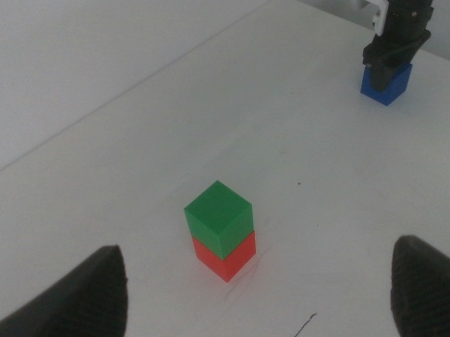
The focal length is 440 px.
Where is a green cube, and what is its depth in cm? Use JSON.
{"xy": [219, 212], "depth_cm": 44.5}
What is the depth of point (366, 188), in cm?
59.0
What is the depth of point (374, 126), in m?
0.665
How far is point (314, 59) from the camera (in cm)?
80.0
